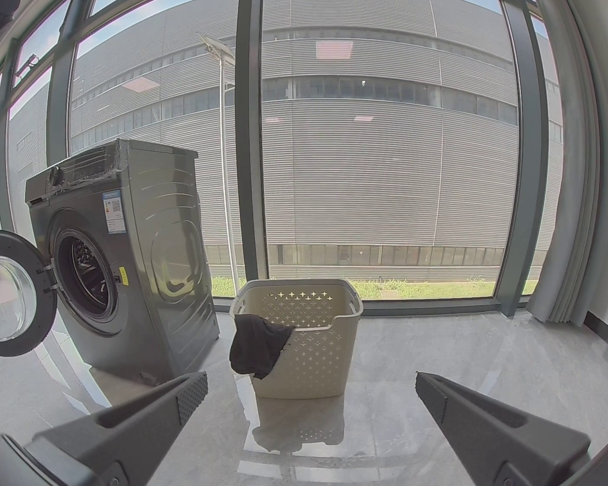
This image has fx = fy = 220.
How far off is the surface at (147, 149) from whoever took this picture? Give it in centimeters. 54.0 centimeters.
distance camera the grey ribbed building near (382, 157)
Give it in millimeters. 982 millimeters.
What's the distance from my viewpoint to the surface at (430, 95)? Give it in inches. 34.7 inches.
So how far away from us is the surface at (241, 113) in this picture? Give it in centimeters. 86.8 centimeters.
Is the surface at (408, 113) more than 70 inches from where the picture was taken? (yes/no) No.
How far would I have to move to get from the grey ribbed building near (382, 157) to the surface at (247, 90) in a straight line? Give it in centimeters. 66.5 centimeters.
